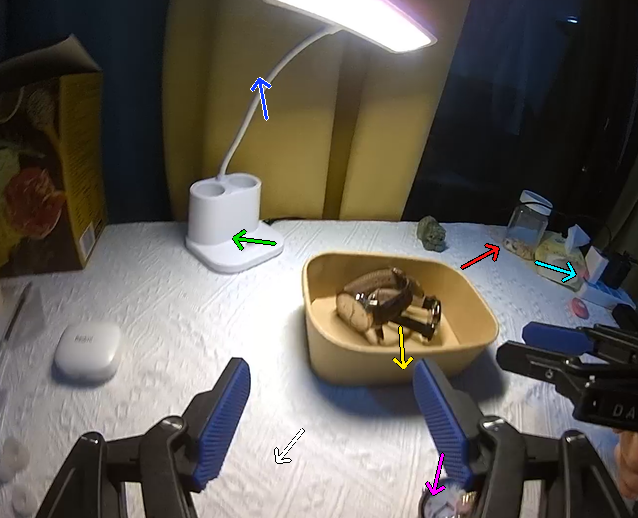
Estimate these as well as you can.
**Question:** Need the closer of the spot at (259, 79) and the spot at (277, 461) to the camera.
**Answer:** the spot at (277, 461)

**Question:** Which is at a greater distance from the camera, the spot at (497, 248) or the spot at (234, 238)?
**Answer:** the spot at (497, 248)

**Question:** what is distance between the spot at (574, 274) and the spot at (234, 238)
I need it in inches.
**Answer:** approximately 22 inches

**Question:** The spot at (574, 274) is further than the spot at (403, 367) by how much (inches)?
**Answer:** approximately 7 inches

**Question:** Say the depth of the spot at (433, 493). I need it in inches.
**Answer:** approximately 5 inches

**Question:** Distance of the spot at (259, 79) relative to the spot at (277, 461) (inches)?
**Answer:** approximately 15 inches

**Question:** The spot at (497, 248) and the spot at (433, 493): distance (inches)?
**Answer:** approximately 18 inches

